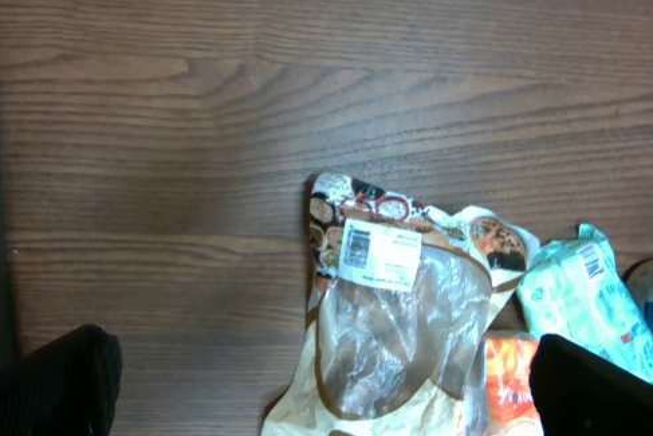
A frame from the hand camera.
In the pointing direction, the distance still to close between the jaws and the white barcode label seen at 381,248 is 6.3 inches.
The distance from the fingertips to the snack bag seen at 571,291 is 11.2 inches.
To center on the white barcode label seen at 381,248, the arm must translate right.
